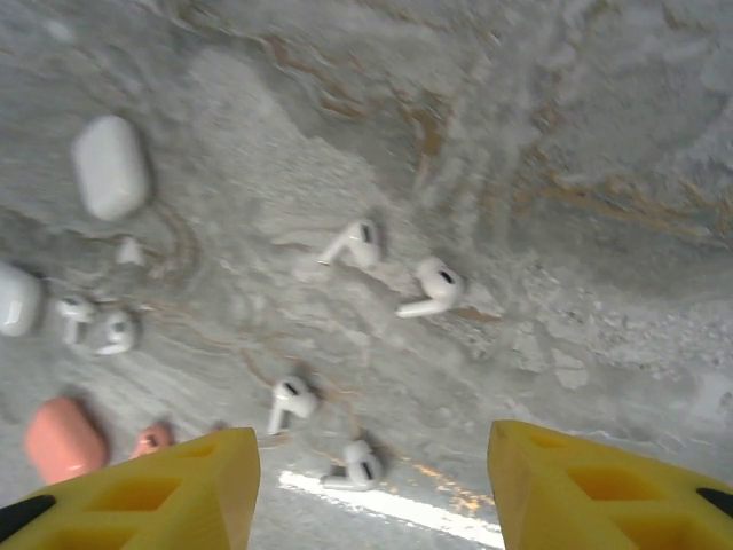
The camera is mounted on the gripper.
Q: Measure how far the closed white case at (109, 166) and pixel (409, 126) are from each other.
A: Somewhere around 7.0 in.
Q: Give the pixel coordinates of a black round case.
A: The camera can't see the black round case from here.
